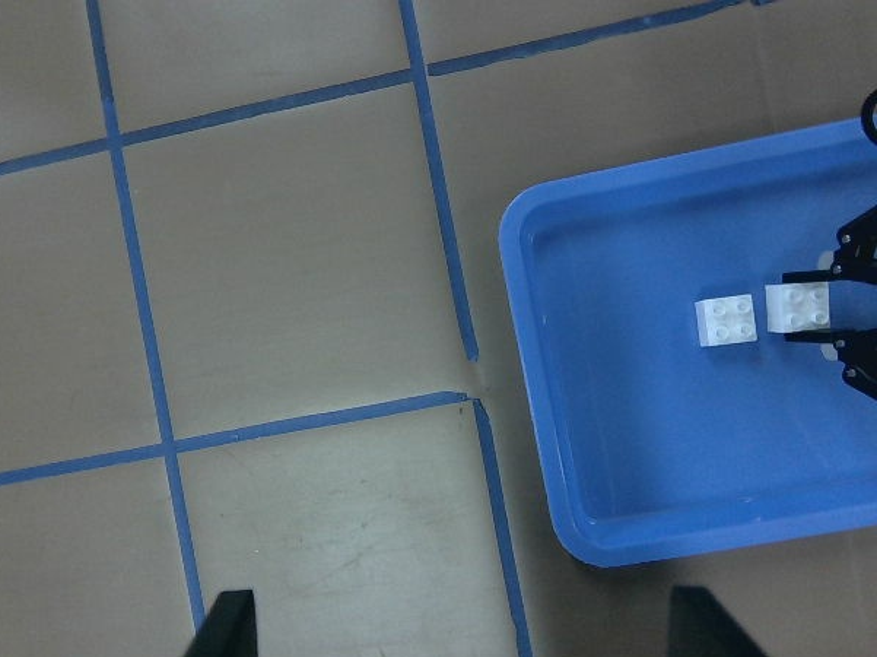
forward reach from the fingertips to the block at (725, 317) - 30.8 cm
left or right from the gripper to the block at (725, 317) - Right
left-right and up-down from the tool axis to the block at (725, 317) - 20.1 cm right, 4.9 cm up
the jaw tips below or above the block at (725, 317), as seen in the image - Below
